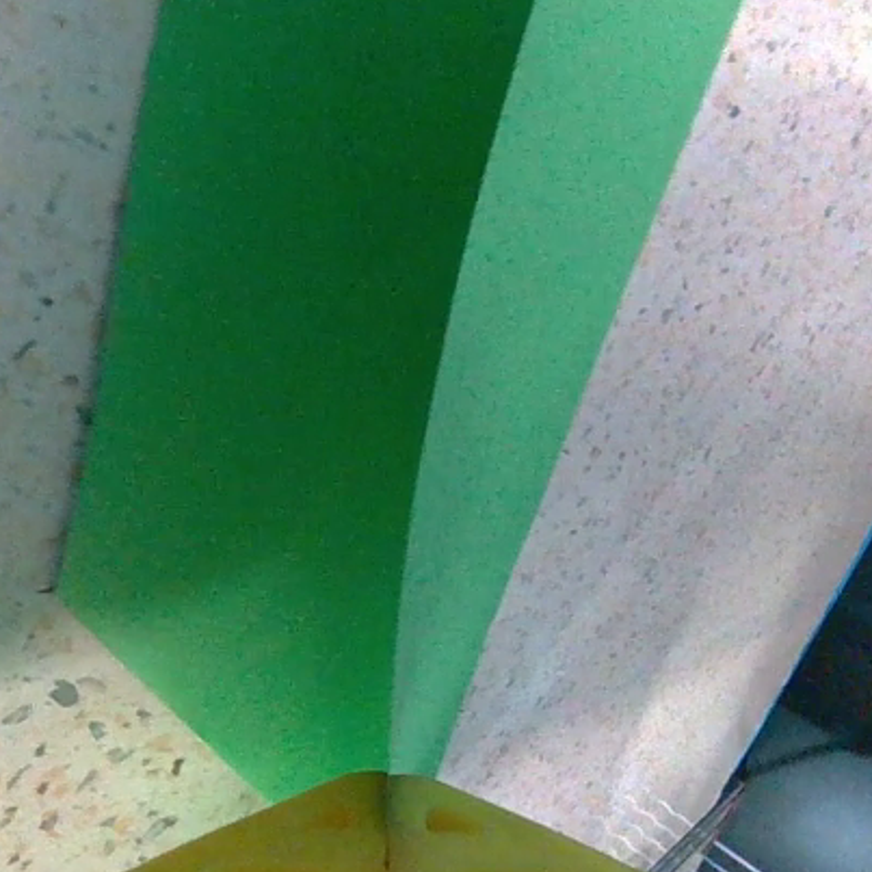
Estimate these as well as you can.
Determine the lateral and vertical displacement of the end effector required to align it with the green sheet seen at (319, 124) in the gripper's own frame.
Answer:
Left 6 millimeters, then up 70 millimeters.
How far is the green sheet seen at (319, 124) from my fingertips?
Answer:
About 70 millimeters.
